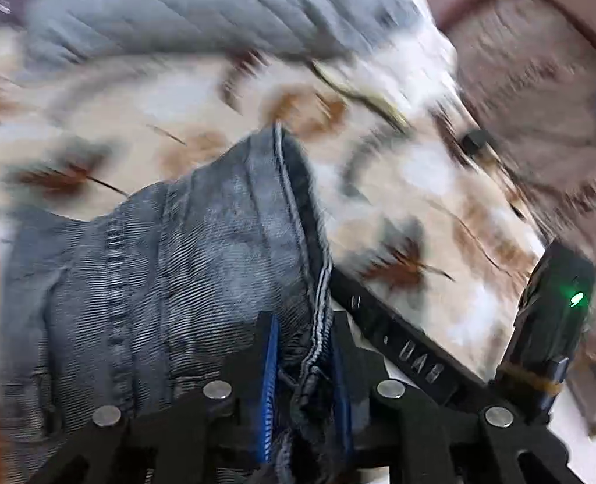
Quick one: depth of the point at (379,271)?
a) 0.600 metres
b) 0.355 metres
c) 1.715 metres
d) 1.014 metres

b) 0.355 metres

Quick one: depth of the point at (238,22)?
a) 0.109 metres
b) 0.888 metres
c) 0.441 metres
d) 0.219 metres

c) 0.441 metres

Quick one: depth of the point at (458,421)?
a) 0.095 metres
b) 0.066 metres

b) 0.066 metres

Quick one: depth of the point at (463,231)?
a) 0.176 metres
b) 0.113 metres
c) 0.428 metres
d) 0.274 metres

c) 0.428 metres

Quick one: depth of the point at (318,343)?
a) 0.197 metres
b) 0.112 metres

b) 0.112 metres

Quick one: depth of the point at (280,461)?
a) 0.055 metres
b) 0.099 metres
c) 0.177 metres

b) 0.099 metres

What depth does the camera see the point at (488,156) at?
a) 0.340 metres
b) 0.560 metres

b) 0.560 metres

